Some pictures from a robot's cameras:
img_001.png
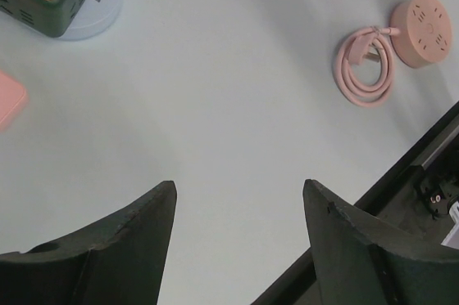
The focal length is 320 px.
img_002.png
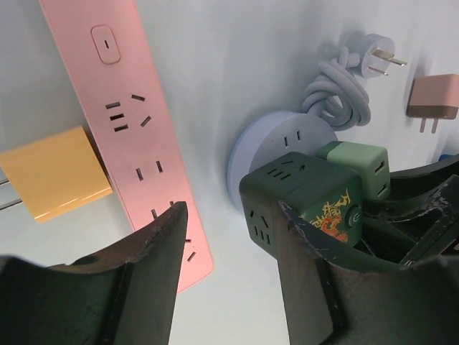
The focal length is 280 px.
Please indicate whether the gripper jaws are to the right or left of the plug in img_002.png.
left
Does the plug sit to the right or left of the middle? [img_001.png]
left
